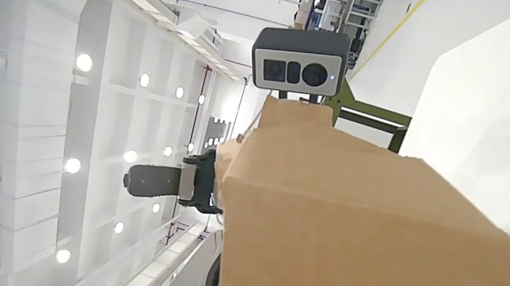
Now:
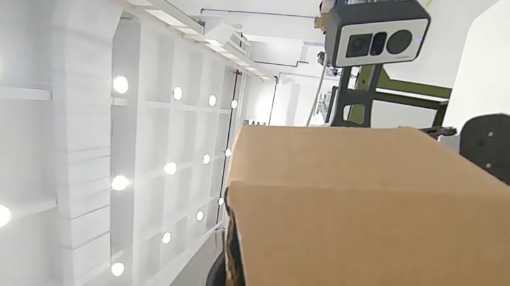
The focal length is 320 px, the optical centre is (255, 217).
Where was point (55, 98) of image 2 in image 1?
[10, 67]
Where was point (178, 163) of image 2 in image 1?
[138, 152]
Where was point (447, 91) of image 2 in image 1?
[406, 118]
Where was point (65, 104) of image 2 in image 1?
[21, 75]
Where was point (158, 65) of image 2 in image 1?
[127, 49]
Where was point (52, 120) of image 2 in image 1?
[4, 90]
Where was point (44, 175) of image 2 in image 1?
out of view
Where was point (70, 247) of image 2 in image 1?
[11, 230]
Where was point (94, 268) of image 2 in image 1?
[37, 253]
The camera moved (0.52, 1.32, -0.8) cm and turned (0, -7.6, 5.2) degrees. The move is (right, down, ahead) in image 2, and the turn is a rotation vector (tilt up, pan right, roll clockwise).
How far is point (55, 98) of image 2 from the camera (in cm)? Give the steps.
In image 1: (10, 67)
Lens distortion: too large to triangulate
Estimated depth ~ 328.5 cm
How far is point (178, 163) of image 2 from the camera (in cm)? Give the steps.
In image 1: (138, 152)
Lens distortion: small
Corrected for the turn = (138, 152) rotated by (0, 7.6, -5.2) degrees = (179, 163)
Parallax in x = 179 - 178 = 1 px, too small to triangulate
Estimated depth ~ 486.8 cm
